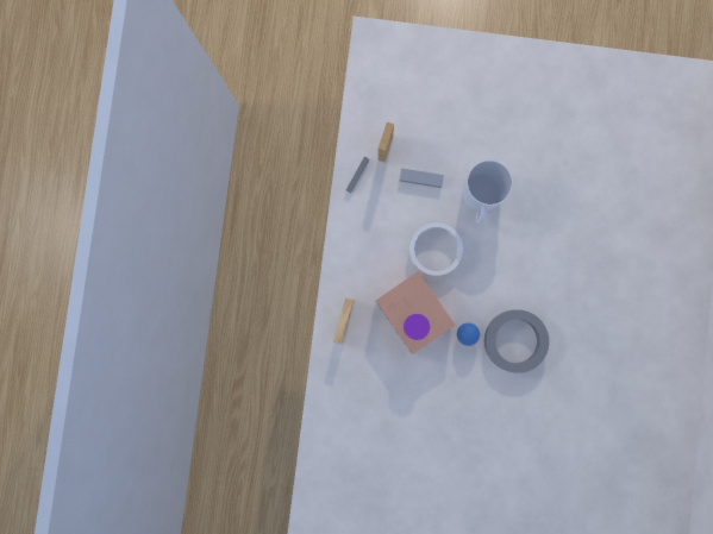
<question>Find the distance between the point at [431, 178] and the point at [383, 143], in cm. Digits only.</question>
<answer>11.5</answer>
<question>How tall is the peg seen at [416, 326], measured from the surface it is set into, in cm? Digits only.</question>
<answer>1.9</answer>
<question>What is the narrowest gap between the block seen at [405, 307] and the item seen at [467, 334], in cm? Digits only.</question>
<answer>1.1</answer>
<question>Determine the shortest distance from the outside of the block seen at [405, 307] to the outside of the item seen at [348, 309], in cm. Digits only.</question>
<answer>3.6</answer>
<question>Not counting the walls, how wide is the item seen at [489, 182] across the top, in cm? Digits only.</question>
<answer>7.2</answer>
